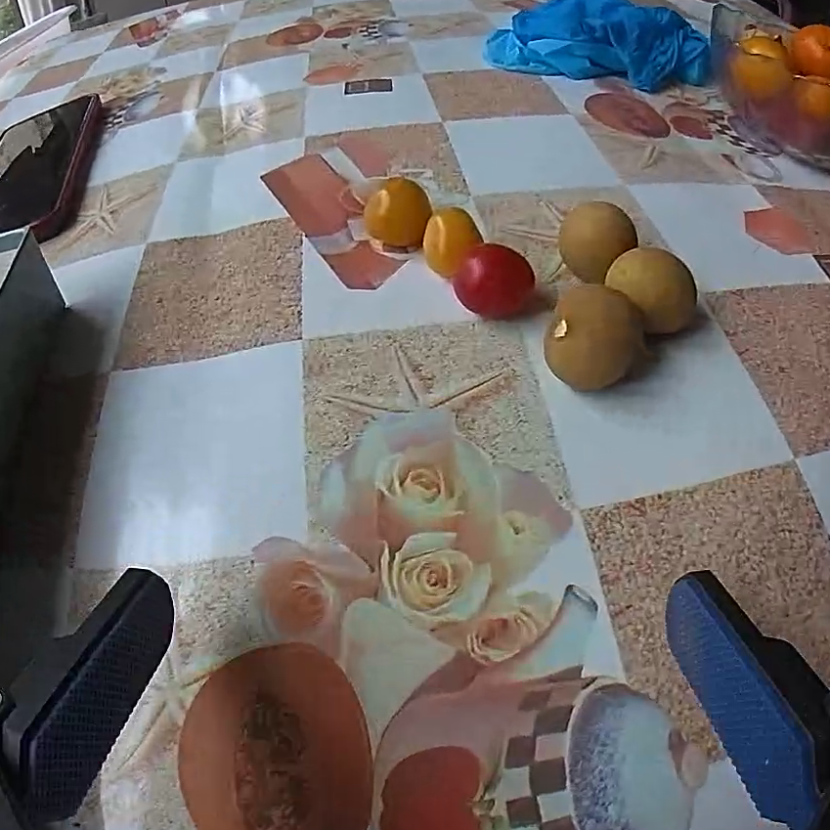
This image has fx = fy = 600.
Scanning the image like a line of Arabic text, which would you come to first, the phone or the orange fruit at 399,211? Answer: the orange fruit
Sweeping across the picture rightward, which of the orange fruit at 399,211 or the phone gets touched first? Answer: the phone
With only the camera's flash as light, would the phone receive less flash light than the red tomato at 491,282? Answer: yes
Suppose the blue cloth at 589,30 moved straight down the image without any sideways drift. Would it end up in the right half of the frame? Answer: yes
